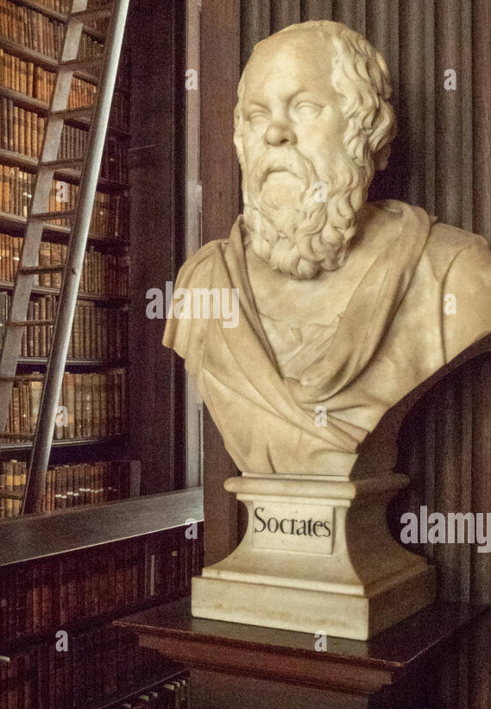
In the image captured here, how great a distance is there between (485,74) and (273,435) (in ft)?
2.55

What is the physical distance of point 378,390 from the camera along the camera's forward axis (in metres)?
1.52

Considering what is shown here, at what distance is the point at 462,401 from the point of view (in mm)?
1778

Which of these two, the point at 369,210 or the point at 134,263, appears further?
the point at 134,263

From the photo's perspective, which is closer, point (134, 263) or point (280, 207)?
point (280, 207)

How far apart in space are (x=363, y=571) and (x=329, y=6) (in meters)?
1.07

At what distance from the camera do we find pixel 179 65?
459 centimetres

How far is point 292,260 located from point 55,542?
1407 mm

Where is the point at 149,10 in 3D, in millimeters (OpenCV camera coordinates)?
(-460, -1649, 4642)

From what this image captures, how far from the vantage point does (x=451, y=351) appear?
151 centimetres

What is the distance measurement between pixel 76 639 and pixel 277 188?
177 centimetres

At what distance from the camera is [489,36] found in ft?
5.78

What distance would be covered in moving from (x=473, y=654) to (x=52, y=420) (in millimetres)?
2173

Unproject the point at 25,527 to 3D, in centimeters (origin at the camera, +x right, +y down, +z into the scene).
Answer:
(-61, 48, 269)

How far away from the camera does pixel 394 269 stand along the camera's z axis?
1497 millimetres

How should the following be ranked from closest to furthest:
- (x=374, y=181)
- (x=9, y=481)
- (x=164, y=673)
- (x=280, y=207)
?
(x=280, y=207) → (x=374, y=181) → (x=164, y=673) → (x=9, y=481)

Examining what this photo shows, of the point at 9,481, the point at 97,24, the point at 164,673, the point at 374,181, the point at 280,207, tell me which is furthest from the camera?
the point at 97,24

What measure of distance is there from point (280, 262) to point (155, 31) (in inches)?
134

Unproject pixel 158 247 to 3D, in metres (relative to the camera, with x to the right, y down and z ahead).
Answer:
(-0.42, -0.51, 4.64)

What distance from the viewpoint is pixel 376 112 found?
5.00 ft

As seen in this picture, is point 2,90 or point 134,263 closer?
point 2,90

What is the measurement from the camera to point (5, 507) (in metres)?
3.94

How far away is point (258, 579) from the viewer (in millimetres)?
1514
